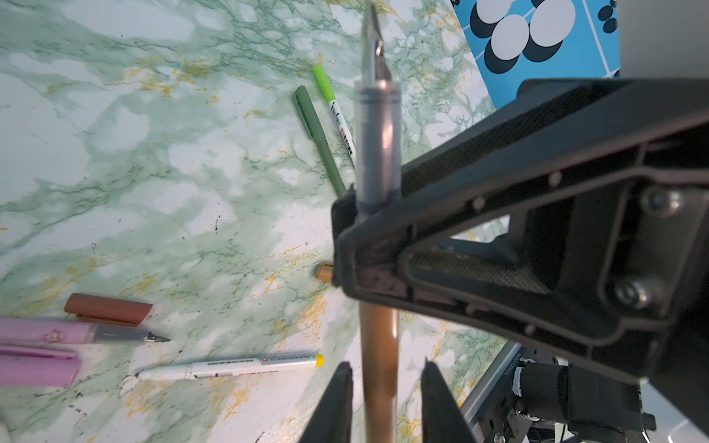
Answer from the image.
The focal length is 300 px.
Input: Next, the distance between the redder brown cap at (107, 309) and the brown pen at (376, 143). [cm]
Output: 22.6 centimeters or so.
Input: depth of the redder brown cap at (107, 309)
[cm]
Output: I'd say 21.0 centimeters.
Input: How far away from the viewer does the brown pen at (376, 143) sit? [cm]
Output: 6.5 centimeters.
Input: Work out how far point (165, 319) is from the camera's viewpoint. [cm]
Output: 23.1 centimeters from the camera.
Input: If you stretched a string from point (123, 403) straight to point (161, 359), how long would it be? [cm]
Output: Close to 2.7 centimeters.
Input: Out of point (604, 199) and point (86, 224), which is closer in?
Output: Point (604, 199), I think.
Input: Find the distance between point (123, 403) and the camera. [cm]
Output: Close to 21.2 centimeters.
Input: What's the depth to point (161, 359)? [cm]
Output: Point (161, 359) sits about 22.6 centimeters away.
